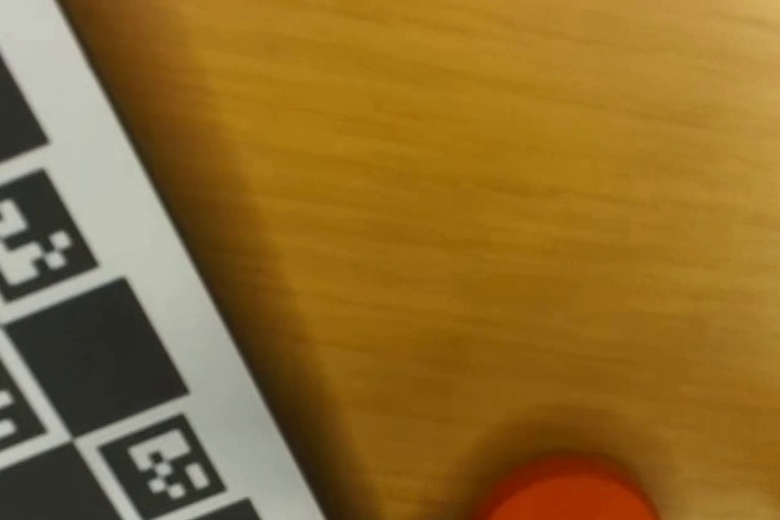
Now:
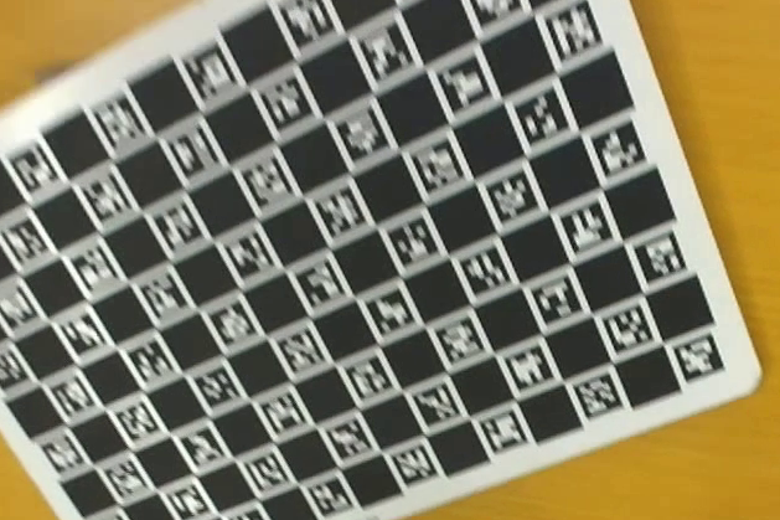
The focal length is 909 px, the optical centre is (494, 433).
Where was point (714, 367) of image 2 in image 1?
out of view
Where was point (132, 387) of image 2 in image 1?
out of view
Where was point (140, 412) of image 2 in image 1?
out of view
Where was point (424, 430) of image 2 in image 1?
out of view
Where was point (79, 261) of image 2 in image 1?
out of view
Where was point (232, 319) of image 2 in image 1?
out of view
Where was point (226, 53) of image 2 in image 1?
out of view
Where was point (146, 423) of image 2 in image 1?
out of view
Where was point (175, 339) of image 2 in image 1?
out of view
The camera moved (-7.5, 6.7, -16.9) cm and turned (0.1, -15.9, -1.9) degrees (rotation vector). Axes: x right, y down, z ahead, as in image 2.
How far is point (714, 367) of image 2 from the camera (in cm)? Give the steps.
In image 1: out of view, so can't triangulate
Depth by eye ≈ 34.0 cm
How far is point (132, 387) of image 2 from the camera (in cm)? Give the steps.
In image 1: out of view, so can't triangulate
Depth by eye ≈ 37.5 cm
